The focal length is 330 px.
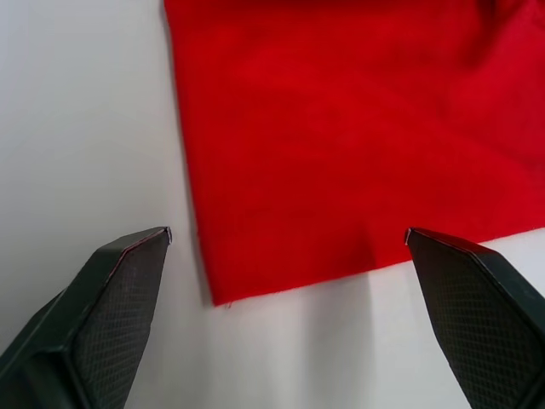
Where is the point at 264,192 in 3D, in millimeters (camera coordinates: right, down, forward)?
(-3, -3, 108)

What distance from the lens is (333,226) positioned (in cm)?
11.0

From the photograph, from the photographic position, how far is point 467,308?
2.75 inches

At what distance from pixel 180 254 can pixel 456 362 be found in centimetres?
7.6

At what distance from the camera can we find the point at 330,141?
0.120m

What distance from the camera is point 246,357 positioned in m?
0.095

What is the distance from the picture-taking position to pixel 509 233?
5.15 inches

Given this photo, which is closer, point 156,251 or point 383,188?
point 156,251

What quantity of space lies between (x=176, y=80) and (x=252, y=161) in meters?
0.041

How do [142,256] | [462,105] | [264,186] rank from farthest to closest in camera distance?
[462,105], [264,186], [142,256]

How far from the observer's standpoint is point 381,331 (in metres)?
0.107

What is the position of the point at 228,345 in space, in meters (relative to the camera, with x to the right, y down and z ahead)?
(-0.013, 0.041, 0.095)

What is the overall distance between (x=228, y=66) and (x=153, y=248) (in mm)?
72

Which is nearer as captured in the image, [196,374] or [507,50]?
[196,374]

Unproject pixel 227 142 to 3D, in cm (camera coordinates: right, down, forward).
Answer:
(-1.5, -2.0, 11.2)

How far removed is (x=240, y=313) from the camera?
9.8cm

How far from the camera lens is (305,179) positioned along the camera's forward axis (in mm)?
112

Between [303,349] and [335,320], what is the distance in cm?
1.4

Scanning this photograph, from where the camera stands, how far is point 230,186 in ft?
0.353

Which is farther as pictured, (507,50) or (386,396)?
(507,50)

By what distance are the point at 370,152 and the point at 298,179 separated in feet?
0.102

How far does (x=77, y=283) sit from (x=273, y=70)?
0.314 ft

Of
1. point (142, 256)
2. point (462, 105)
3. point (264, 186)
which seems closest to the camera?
point (142, 256)
